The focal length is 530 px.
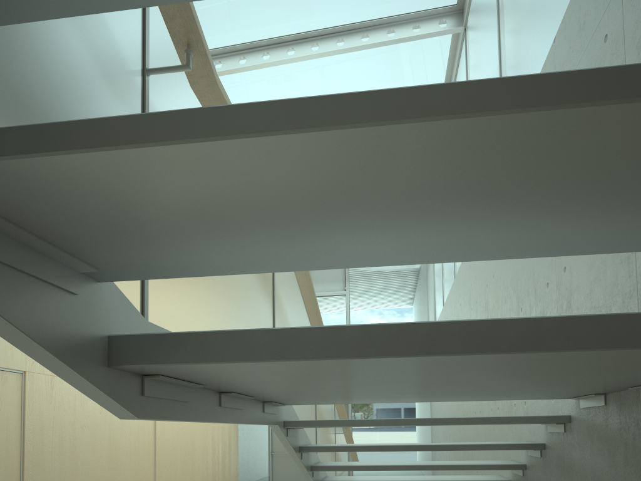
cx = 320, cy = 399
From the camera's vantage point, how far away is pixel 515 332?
102 cm

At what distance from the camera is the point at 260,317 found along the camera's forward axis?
256cm

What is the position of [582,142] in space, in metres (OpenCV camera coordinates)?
(0.29, -0.29, 0.59)

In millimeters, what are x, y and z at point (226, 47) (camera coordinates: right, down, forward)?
(-1135, -4238, 6408)

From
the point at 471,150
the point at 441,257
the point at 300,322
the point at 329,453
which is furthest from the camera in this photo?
the point at 329,453

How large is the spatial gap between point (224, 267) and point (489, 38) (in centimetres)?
511

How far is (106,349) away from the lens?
1.13 metres

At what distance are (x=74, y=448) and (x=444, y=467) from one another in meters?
4.64

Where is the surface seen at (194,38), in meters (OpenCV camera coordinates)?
(-0.32, -0.93, 1.36)

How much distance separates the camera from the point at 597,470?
2406mm

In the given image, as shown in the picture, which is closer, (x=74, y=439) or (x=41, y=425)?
(x=41, y=425)

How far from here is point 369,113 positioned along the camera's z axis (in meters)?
0.55

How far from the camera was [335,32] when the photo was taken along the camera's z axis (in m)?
6.32

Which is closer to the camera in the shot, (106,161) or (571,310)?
(106,161)

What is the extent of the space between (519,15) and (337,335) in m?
3.92

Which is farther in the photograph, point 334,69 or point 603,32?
point 334,69

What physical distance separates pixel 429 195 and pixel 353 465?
10.8ft

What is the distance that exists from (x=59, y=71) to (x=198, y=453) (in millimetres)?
9778

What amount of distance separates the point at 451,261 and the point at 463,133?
0.44 m

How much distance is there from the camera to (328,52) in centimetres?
633

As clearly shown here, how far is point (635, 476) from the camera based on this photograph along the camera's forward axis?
2034 mm

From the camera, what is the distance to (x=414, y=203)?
2.45 ft

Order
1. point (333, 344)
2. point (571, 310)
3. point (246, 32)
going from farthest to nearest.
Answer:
point (246, 32) → point (571, 310) → point (333, 344)
